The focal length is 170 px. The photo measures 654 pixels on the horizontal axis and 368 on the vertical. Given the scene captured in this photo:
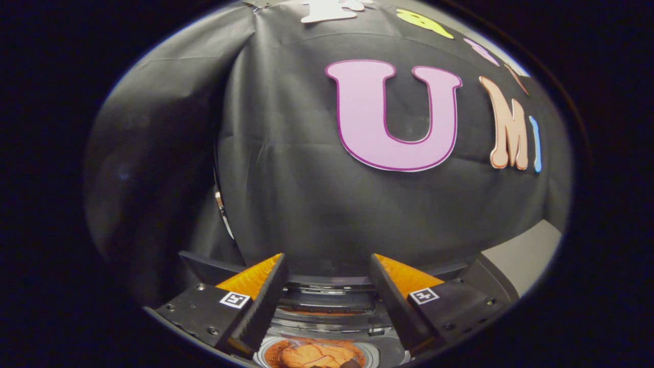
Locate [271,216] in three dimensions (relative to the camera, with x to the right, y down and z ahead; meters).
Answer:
(-0.136, 0.067, 0.356)

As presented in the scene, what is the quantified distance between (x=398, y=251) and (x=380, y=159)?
0.890ft

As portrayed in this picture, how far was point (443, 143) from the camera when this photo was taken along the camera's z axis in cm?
29.2

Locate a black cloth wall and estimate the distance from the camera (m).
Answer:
[286, 178], 0.355 m

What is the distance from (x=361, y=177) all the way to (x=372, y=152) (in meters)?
0.065

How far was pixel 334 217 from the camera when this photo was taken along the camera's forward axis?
14.94 inches

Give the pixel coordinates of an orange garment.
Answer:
(317, 355)

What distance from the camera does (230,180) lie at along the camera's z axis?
28.5cm

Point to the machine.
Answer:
[204,265]

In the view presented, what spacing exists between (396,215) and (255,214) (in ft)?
1.028

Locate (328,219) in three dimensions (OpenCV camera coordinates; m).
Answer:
(-0.006, 0.074, 0.380)

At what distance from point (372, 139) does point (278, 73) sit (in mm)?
276

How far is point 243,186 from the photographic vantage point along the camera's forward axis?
293mm

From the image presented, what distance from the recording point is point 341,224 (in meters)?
0.382

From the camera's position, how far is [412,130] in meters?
0.303

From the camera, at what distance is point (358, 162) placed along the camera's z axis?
0.348 metres

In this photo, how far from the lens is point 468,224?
13.71 inches

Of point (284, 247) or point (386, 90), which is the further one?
point (284, 247)

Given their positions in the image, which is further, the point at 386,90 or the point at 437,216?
the point at 437,216

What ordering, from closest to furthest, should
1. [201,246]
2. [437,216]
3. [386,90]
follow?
[201,246], [386,90], [437,216]
